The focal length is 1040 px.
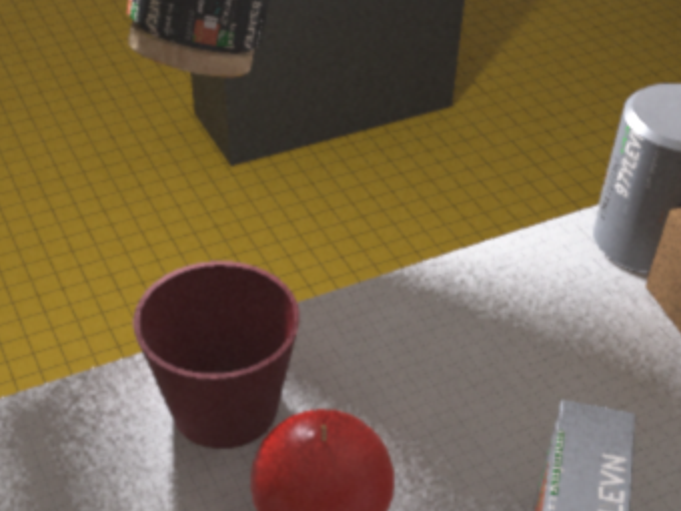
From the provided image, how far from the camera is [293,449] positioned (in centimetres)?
52.1

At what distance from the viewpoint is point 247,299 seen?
0.619 meters

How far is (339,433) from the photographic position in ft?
1.730

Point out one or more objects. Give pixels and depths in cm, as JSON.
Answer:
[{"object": "can", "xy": [661, 167], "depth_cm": 66.9}]

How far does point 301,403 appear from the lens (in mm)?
633
